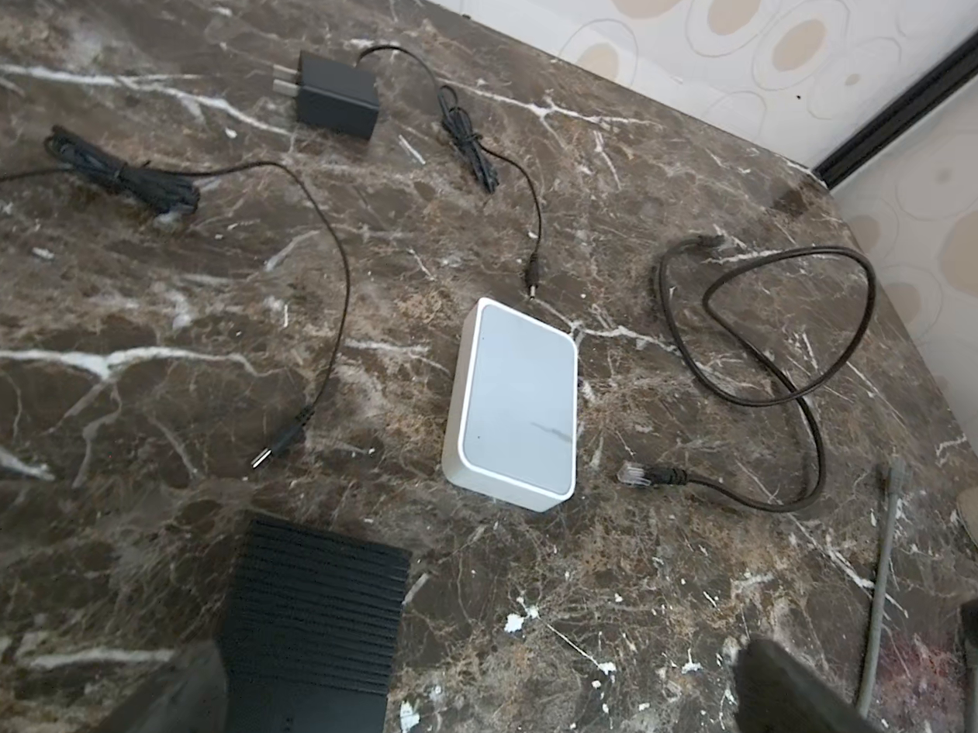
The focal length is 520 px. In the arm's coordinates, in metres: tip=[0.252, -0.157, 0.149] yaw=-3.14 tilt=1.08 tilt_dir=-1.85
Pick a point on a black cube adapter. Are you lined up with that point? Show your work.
Black cube adapter: at (331, 88)
Where the gripper would land, going straight down: (316, 698)
Error right in the picture ≈ -0.038 m (measured in the arm's xy plane; from this camera angle, the point appears right of the landing spot)
Error up in the picture ≈ 0.306 m
Picture right, in the arm's axes = (cos(yaw), sin(yaw)) = (cos(-3.14), sin(-3.14)) = (-1.000, -0.002)
Picture up, in the arm's axes = (-sin(yaw), cos(yaw)) = (0.002, -1.000)
Move = error right × picture right + error up × picture up = -0.038 × (-1.000, -0.002) + 0.306 × (0.002, -1.000) = (0.039, -0.306) m
Goal = tip + move = (0.252, -0.157) + (0.039, -0.306) = (0.291, -0.463) m
Distance to move = √(0.039² + (-0.306)²) = 0.308 m
Lined up (within 0.02 m)? 0.308 ≥ 0.02, so no
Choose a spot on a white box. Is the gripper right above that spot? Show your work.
White box: at (512, 418)
Where the gripper would land, going straight down: (316, 698)
Error right in the picture ≈ 0.084 m
Error up in the picture ≈ 0.122 m
Picture right, in the arm's axes = (cos(yaw), sin(yaw)) = (cos(-3.14), sin(-3.14)) = (-1.000, -0.002)
Picture up, in the arm's axes = (-sin(yaw), cos(yaw)) = (0.002, -1.000)
Move = error right × picture right + error up × picture up = 0.084 × (-1.000, -0.002) + 0.122 × (0.002, -1.000) = (-0.084, -0.122) m
Goal = tip + move = (0.252, -0.157) + (-0.084, -0.122) = (0.168, -0.279) m
Distance to move = √((-0.084)² + (-0.122)²) = 0.148 m
Lined up (within 0.02 m)? 0.148 ≥ 0.02, so no
